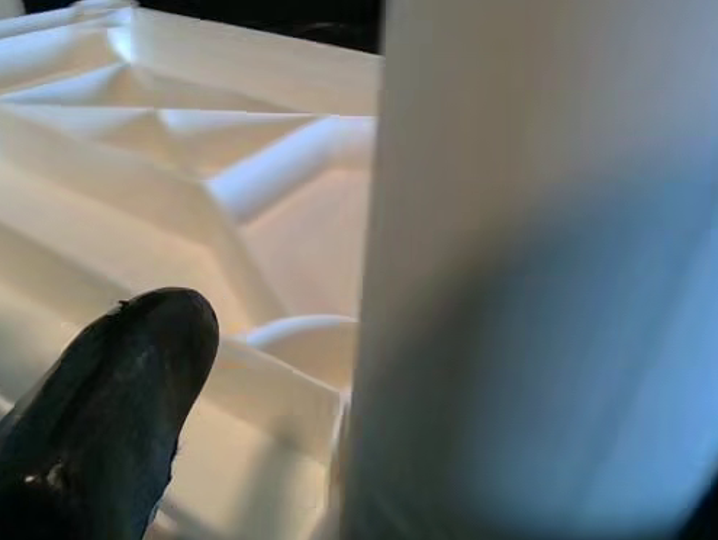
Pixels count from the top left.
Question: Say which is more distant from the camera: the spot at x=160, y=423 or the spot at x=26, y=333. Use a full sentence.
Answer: For the spot at x=160, y=423 versus the spot at x=26, y=333, the deeper object is the spot at x=26, y=333.

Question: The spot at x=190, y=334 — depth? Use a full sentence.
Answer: Along the camera's viewing axis, the spot at x=190, y=334 is 9.0 centimeters out.

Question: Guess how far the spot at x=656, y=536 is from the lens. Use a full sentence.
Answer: The spot at x=656, y=536 is at a depth of 6.7 centimeters.

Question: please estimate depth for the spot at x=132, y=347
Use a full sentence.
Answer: The camera sees the spot at x=132, y=347 at a depth of 7.4 centimeters.

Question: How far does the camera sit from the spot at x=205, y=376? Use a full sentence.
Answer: From the viewpoint of this photo, the spot at x=205, y=376 is 9.9 centimeters away.

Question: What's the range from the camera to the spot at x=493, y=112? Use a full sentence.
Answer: From the look of it, the spot at x=493, y=112 is 5.4 centimeters from the camera.

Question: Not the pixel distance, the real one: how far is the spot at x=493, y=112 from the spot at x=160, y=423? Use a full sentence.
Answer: A straight line from the spot at x=493, y=112 to the spot at x=160, y=423 would be 5.8 centimeters long.

